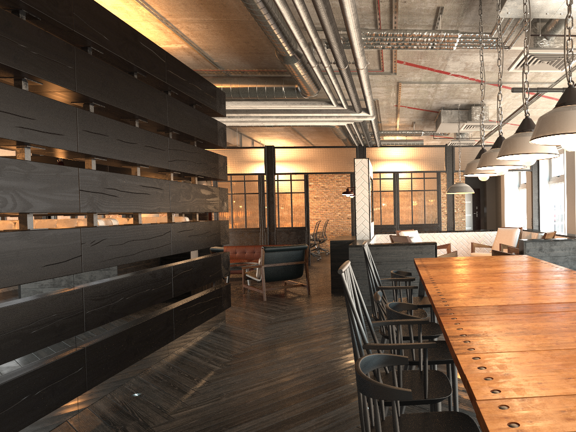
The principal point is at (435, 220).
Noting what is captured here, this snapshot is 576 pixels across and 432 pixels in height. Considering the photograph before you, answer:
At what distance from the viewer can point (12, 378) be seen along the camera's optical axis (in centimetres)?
246

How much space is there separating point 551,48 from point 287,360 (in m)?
3.70

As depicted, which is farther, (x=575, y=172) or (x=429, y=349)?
(x=575, y=172)

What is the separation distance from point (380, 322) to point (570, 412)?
54.0 inches

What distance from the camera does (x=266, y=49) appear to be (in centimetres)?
523

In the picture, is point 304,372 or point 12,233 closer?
point 12,233

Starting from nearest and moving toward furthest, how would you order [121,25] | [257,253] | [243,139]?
[121,25]
[257,253]
[243,139]

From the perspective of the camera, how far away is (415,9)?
14.0ft

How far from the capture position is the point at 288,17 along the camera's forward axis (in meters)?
3.49

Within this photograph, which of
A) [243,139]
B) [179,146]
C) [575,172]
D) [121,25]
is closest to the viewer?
[121,25]

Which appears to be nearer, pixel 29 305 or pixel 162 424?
pixel 29 305

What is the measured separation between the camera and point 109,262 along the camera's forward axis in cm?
331

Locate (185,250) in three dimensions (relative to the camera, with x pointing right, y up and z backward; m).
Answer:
(-2.42, -0.29, -4.51)

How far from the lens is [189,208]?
462 cm

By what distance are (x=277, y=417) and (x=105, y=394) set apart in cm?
142

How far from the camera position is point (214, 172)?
5.29m

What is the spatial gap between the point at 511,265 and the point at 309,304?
3.59 meters

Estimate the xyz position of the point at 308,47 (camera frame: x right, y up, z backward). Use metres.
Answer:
(-1.15, 1.55, -4.20)

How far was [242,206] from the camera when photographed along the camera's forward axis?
36.6 feet

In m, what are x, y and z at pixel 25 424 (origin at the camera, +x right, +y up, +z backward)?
(-2.22, -1.10, -2.53)

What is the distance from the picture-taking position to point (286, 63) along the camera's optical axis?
4660 mm

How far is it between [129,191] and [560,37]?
3975 millimetres

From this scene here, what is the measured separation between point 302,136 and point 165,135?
22.5ft
